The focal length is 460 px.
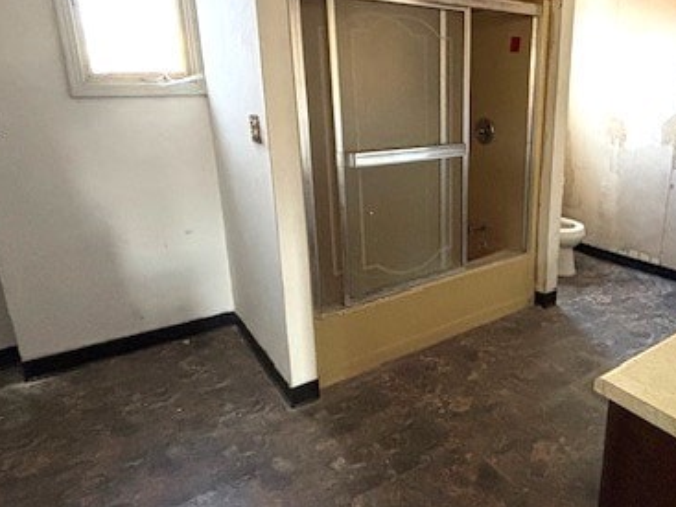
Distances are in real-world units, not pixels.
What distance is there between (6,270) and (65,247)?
0.71 feet

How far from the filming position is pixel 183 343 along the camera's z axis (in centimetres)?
267

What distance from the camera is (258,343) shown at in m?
2.42

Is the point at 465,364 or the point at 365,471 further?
the point at 465,364

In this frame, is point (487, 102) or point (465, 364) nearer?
point (465, 364)

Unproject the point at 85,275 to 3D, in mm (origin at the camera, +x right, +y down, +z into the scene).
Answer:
(-1118, 80, 2485)

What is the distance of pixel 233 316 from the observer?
2811 mm

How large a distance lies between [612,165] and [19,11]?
3379 millimetres

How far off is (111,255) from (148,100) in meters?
0.76

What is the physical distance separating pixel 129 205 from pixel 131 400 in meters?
0.89

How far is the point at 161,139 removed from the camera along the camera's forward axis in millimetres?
2435

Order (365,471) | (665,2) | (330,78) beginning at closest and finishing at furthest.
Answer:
1. (365,471)
2. (330,78)
3. (665,2)

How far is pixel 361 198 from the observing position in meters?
2.33

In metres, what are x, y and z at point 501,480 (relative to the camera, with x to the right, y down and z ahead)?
(0.57, 0.76, 1.54)

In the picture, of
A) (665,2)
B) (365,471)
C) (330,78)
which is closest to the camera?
(365,471)

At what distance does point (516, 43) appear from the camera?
92.8 inches

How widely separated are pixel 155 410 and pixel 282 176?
1132 millimetres

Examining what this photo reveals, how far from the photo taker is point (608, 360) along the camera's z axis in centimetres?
207

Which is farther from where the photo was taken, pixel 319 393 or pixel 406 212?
pixel 406 212

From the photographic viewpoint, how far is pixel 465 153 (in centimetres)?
237

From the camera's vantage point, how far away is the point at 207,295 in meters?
2.74

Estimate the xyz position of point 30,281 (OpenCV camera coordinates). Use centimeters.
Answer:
(-130, 10, 241)

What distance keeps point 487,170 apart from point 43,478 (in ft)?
8.16
